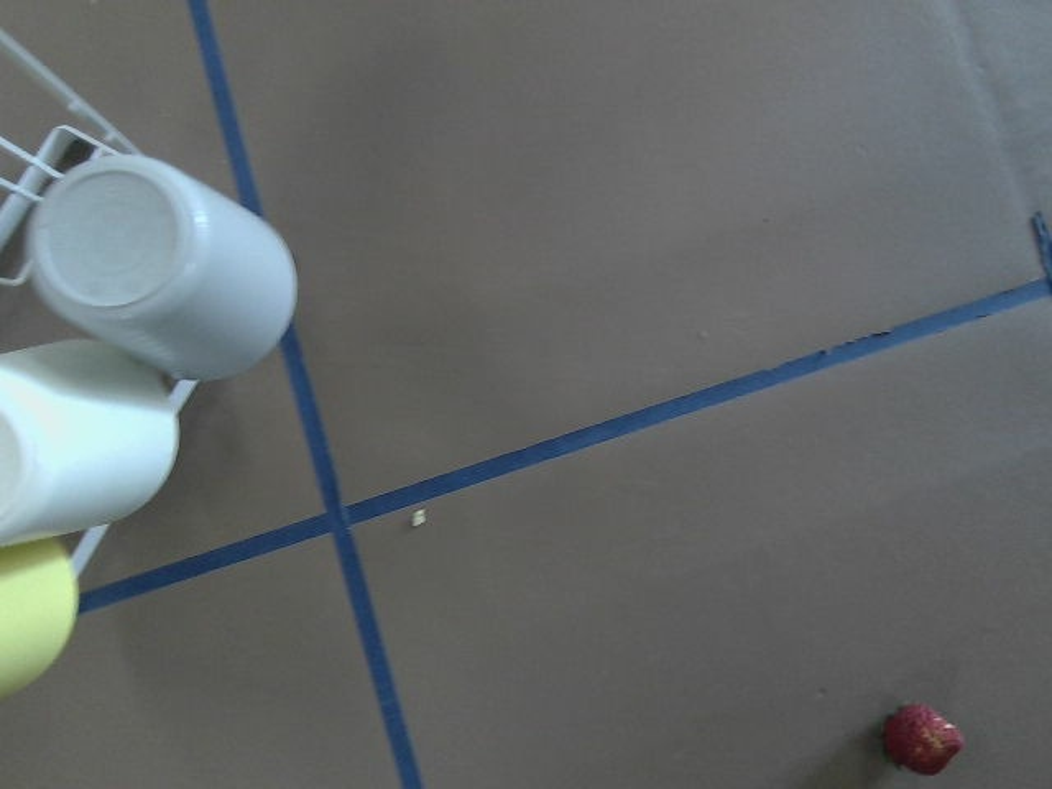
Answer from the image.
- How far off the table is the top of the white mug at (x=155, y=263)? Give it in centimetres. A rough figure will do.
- 14 centimetres
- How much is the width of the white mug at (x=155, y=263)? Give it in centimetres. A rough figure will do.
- 6 centimetres
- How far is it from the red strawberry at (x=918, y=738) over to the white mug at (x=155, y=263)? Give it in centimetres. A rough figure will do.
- 39 centimetres
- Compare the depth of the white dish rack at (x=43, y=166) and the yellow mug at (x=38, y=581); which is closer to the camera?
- The yellow mug
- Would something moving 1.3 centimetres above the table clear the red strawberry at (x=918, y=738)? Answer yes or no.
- No
